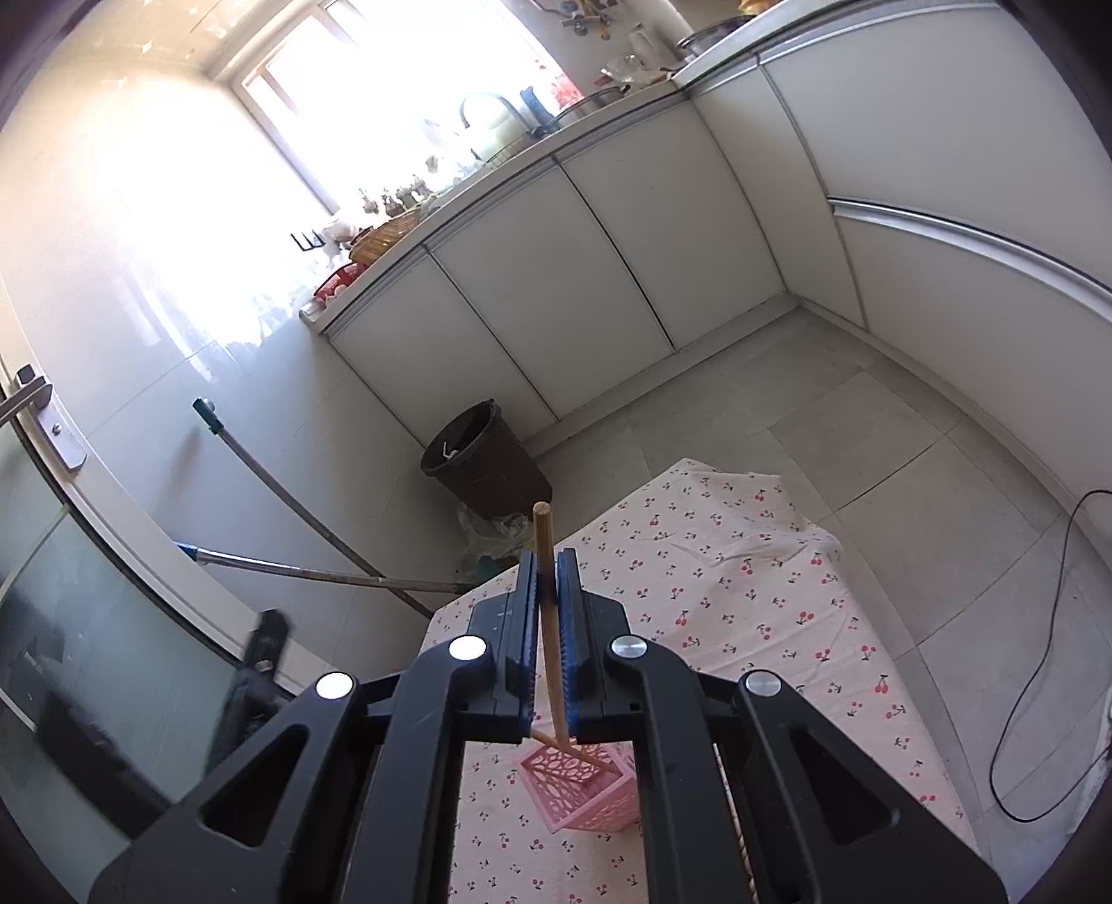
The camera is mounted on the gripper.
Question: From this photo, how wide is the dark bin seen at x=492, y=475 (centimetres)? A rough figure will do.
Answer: 21 centimeters

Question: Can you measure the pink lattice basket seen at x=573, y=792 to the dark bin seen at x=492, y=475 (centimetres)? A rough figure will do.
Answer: 82 centimeters

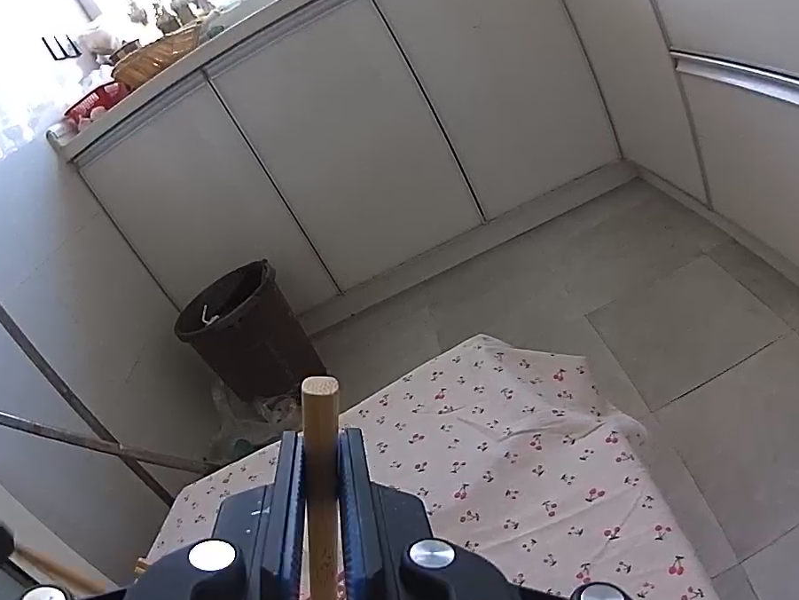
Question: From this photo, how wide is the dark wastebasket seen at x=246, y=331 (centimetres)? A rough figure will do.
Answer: 22 centimeters

